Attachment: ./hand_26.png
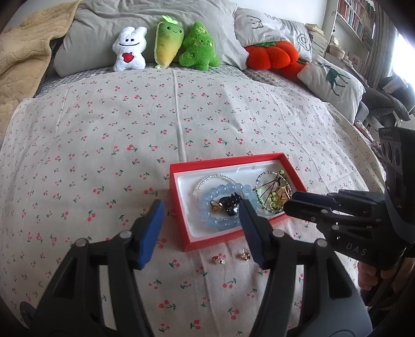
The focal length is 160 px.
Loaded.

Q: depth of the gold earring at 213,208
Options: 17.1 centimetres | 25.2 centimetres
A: 17.1 centimetres
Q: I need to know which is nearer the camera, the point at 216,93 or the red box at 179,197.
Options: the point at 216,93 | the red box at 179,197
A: the red box at 179,197
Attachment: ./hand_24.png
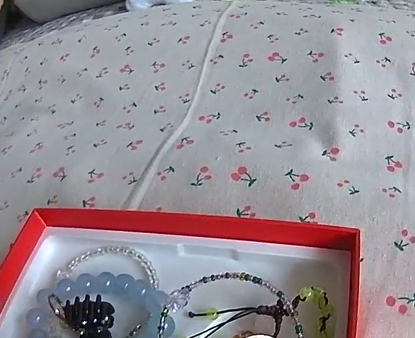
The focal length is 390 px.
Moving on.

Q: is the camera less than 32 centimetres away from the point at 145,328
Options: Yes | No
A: Yes
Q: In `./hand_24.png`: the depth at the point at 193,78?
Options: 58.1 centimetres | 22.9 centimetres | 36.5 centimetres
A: 36.5 centimetres
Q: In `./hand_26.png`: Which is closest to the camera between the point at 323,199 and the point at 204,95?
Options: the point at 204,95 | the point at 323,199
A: the point at 323,199
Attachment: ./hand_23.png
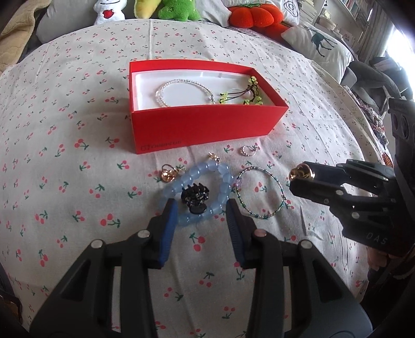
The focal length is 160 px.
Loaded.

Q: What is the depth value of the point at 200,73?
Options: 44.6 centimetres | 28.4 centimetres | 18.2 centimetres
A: 18.2 centimetres
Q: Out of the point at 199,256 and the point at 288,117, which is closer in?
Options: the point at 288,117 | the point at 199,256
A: the point at 199,256
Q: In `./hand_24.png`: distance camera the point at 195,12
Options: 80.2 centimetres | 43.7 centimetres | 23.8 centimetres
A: 43.7 centimetres
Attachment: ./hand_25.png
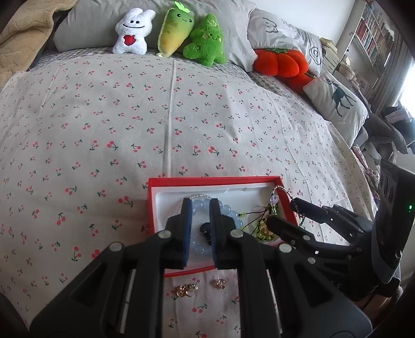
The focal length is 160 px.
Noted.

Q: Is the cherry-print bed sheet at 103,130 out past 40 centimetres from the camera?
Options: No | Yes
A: No
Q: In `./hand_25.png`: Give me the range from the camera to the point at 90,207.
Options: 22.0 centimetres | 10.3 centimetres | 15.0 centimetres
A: 15.0 centimetres
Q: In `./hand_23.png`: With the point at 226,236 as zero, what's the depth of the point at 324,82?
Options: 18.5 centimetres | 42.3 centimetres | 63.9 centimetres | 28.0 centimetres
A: 28.0 centimetres
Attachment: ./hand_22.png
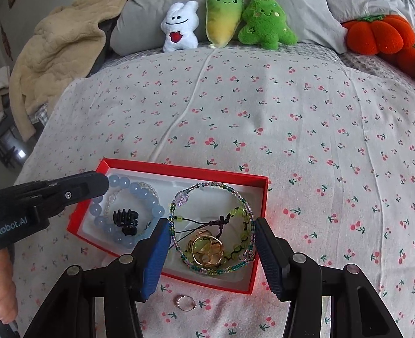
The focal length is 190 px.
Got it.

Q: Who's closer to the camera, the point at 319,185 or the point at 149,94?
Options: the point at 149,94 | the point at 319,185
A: the point at 319,185
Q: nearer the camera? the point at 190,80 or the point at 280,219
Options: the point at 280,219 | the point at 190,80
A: the point at 280,219
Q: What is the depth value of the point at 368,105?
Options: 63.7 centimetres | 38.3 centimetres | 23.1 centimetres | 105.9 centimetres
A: 23.1 centimetres
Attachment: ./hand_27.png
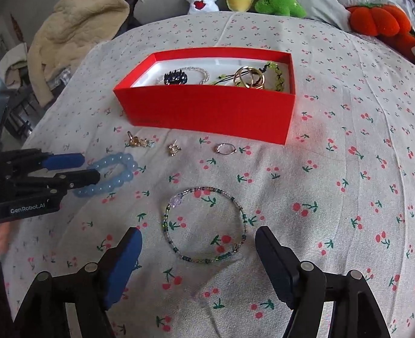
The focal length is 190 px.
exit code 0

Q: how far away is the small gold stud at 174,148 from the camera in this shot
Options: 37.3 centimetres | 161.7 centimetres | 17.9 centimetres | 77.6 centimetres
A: 17.9 centimetres
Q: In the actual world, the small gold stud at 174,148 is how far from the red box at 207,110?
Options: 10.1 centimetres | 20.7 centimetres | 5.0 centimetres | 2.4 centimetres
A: 5.0 centimetres
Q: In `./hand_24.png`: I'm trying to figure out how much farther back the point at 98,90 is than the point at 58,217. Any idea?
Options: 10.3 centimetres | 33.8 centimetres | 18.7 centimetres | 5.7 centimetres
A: 18.7 centimetres
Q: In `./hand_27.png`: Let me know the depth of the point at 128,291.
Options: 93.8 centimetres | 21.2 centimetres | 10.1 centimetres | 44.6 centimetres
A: 10.1 centimetres
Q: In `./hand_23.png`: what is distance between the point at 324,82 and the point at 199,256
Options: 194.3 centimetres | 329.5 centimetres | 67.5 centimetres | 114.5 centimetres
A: 67.5 centimetres
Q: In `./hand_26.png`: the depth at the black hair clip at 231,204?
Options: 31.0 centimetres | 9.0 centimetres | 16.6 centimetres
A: 16.6 centimetres
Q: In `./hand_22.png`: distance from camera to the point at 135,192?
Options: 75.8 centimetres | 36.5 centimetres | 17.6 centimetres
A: 17.6 centimetres
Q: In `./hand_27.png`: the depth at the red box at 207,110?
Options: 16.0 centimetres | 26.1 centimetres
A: 16.0 centimetres
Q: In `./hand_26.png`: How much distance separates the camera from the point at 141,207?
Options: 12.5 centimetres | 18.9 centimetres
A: 18.9 centimetres
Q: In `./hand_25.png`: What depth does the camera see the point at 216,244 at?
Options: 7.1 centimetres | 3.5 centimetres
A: 7.1 centimetres
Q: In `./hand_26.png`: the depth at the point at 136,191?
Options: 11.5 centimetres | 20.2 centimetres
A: 20.2 centimetres
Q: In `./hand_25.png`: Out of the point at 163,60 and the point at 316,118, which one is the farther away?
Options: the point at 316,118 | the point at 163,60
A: the point at 316,118
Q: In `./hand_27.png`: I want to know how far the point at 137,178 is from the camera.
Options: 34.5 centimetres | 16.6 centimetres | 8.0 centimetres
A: 16.6 centimetres
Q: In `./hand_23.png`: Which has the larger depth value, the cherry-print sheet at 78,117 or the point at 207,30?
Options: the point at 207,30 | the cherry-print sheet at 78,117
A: the point at 207,30
